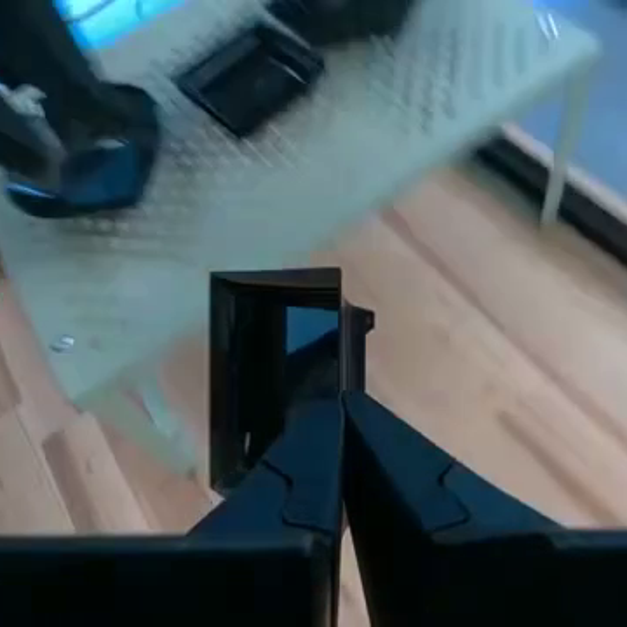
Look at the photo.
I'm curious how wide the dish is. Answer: Roughly 2.6 in.
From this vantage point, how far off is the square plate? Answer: Maybe 5.7 in.
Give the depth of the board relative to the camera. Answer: Approximately 11.2 in.
